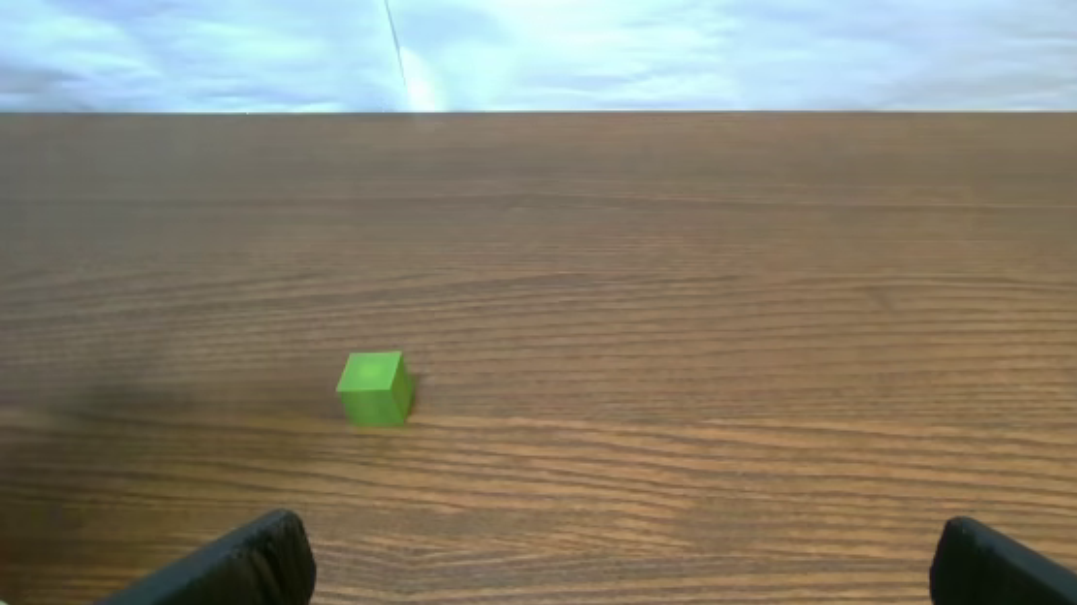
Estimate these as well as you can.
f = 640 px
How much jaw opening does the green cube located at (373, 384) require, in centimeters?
3.7 cm
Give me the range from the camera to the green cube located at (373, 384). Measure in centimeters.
30.9 cm
